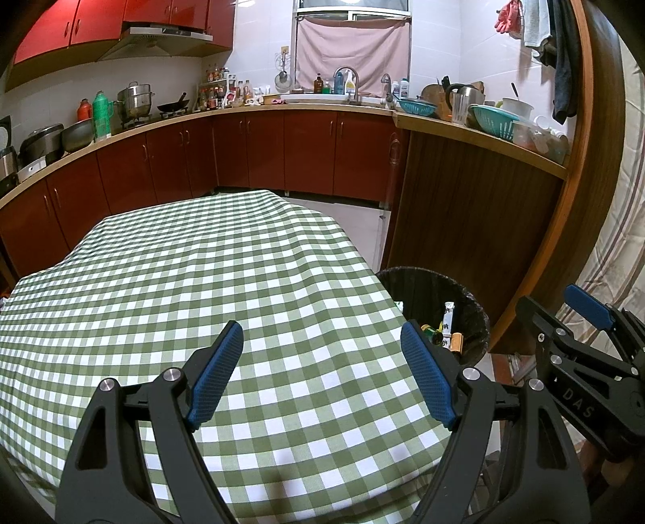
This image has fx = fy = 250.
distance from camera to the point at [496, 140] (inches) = 19
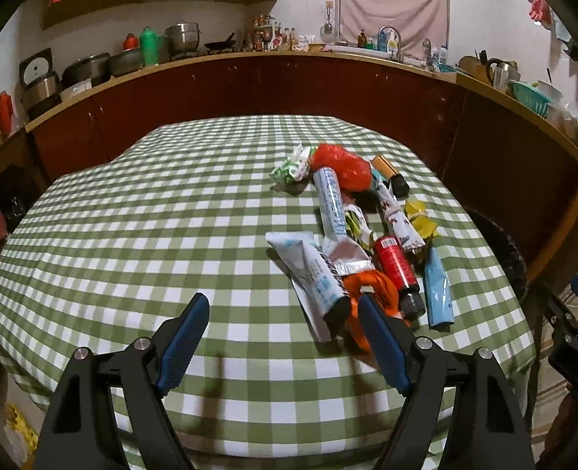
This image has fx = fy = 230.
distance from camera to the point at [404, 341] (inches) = 3
